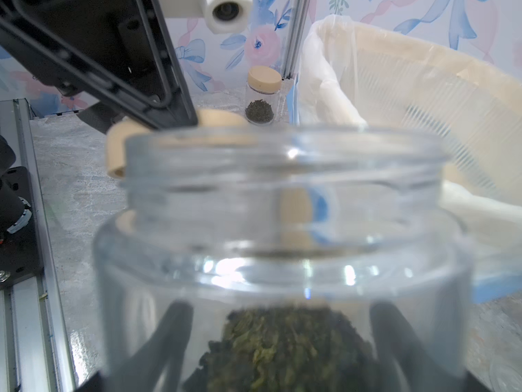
Am I right that the tan lid at pixel (x=264, y=79) is wider than 10 cm? Answer yes or no. -> no
Which is nearer to the camera, would you say: the tan lid at pixel (x=264, y=79) or the jar at pixel (x=347, y=317)? -> the jar
